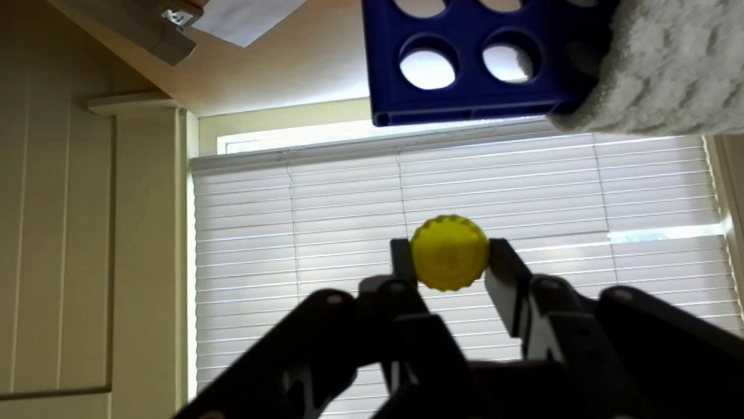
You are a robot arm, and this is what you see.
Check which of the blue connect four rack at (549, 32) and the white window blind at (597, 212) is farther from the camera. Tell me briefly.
It would be the white window blind.
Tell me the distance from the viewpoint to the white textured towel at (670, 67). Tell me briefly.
About 16.0 cm from the camera.
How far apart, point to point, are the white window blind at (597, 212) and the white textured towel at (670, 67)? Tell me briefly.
I get 62.2 cm.
